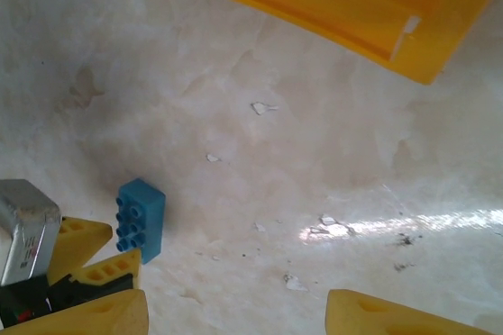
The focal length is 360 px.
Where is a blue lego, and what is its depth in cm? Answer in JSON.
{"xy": [141, 203], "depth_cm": 25.8}
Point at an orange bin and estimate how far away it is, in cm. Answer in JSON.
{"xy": [403, 9], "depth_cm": 10.5}
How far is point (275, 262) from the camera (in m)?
0.232
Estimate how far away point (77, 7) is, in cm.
24.9
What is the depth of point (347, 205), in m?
0.188
